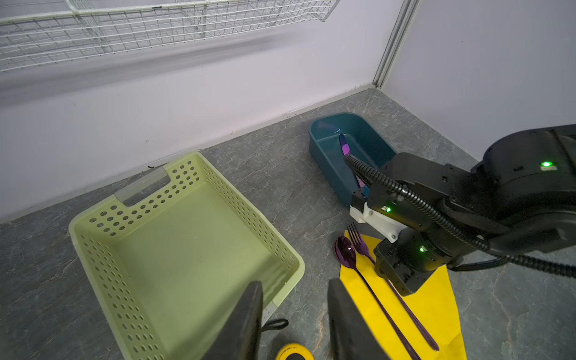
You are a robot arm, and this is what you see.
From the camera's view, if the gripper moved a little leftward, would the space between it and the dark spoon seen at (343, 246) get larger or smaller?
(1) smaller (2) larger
2
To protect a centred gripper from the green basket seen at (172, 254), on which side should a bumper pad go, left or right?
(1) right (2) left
2
